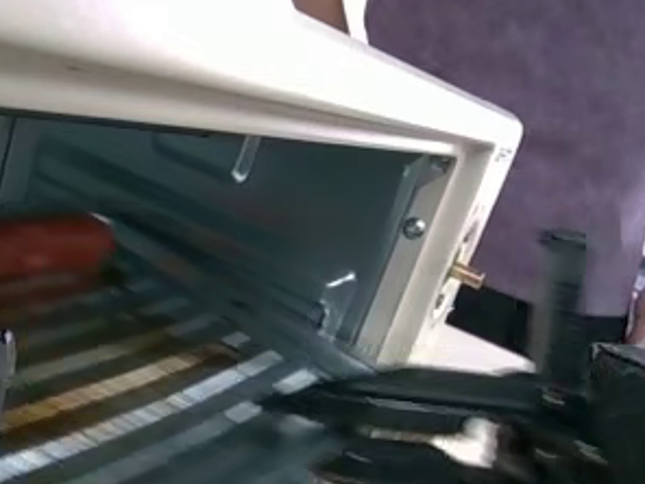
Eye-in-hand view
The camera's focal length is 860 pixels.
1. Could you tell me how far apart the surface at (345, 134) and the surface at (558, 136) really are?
73.5 cm.
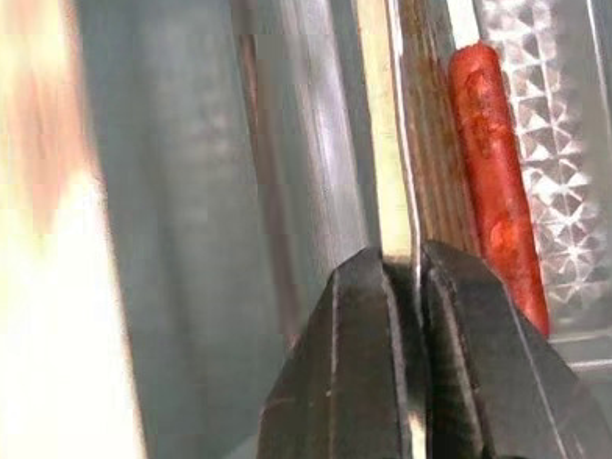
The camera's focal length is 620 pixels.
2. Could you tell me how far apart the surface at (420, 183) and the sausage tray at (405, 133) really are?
0.8 cm.
